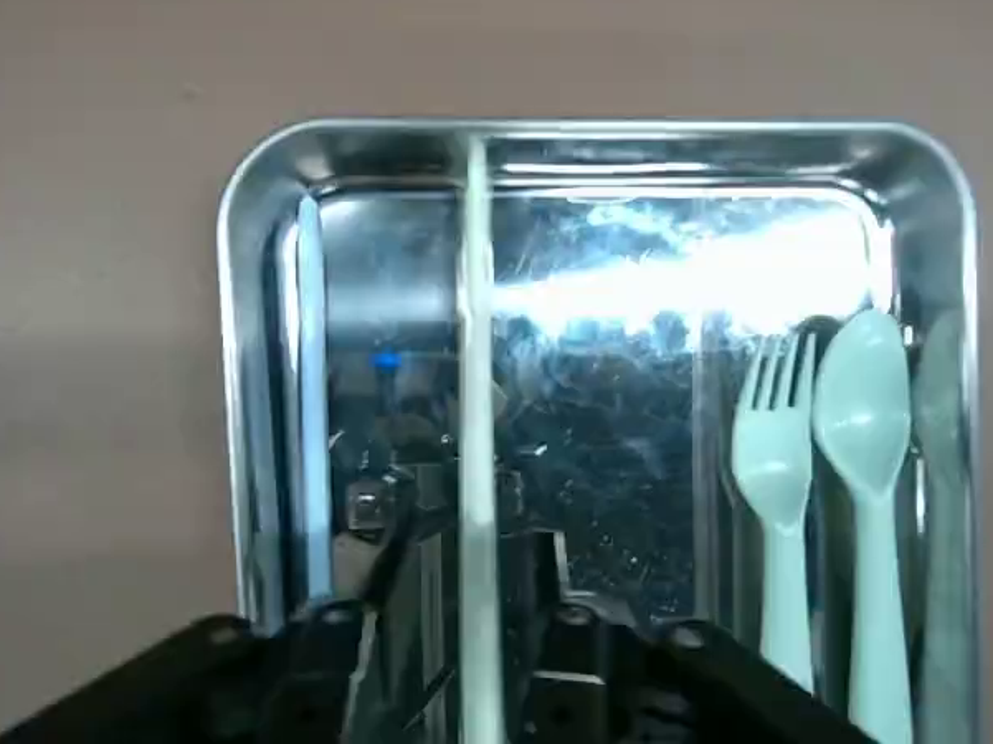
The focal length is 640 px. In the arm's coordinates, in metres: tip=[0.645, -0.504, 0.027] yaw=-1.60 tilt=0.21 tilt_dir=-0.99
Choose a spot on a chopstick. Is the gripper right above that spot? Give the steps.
Chopstick: at (476, 313)
Spot straight below the gripper: (474, 557)
Gap right in the picture ≈ 0.002 m
Gap up in the picture ≈ 0.063 m
Picture right, in the arm's axes = (cos(yaw), sin(yaw)) = (cos(-1.60), sin(-1.60)) = (-0.029, -1.000)
Picture up, in the arm's axes = (-sin(yaw), cos(yaw)) = (1.000, -0.029)
Move = gap right × picture right + gap up × picture up = 0.002 × (-0.029, -1.000) + 0.063 × (1.000, -0.029) = (0.063, -0.004) m
New position = tip + move = (0.645, -0.504) + (0.063, -0.004) = (0.708, -0.508) m
Length of the move = √(0.063² + (-0.004)²) = 0.063 m
Lined up (within 0.02 m)? 0.063 ≥ 0.02, so no
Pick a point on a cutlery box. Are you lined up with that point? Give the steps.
Cutlery box: at (598, 131)
Spot straight below the gripper: (474, 557)
Gap right in the picture ≈ 0.034 m
Gap up in the picture ≈ 0.110 m
Picture right, in the arm's axes = (cos(yaw), sin(yaw)) = (cos(-1.60), sin(-1.60)) = (-0.029, -1.000)
Picture up, in the arm's axes = (-sin(yaw), cos(yaw)) = (1.000, -0.029)
Move = gap right × picture right + gap up × picture up = 0.034 × (-0.029, -1.000) + 0.110 × (1.000, -0.029) = (0.109, -0.037) m
New position = tip + move = (0.645, -0.504) + (0.109, -0.037) = (0.754, -0.541) m
Length of the move = √(0.109² + (-0.037)²) = 0.115 m
Lined up (within 0.02 m)? 0.115 ≥ 0.02, so no
